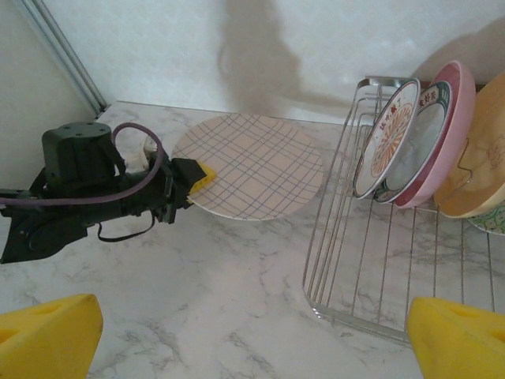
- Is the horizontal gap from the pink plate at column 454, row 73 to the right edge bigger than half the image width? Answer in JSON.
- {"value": "no"}
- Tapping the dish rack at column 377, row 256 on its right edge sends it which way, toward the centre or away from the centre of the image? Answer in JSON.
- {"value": "toward the centre"}
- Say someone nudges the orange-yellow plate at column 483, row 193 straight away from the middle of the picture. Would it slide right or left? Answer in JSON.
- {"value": "right"}
